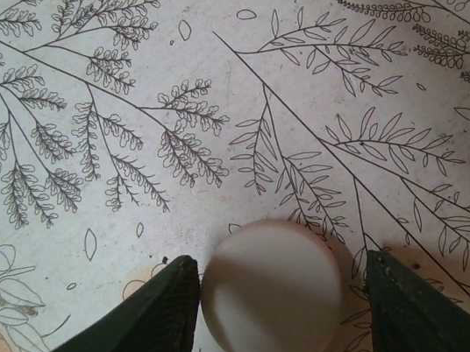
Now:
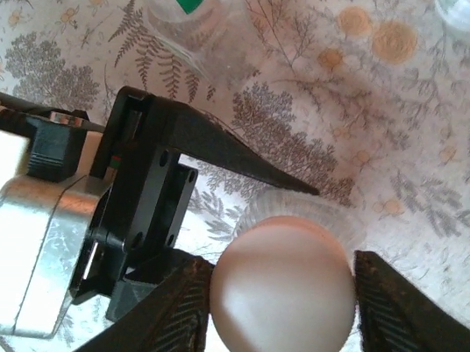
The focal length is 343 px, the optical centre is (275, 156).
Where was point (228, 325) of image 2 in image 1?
moved
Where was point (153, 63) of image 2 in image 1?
out of view
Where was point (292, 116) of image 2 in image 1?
out of view
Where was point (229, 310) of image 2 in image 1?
moved
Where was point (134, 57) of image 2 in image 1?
out of view
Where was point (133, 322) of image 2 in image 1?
on the gripper
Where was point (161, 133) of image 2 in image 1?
out of view
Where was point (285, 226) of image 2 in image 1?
moved
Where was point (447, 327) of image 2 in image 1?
on the gripper
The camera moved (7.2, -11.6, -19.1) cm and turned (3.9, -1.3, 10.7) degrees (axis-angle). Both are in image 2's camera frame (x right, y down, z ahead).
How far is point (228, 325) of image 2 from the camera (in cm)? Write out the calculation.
Same point in image 1: it moved, so can't triangulate
Depth ≈ 9.0 cm
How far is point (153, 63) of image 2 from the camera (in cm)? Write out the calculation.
Same point in image 1: out of view, so can't triangulate
Depth ≈ 32.8 cm
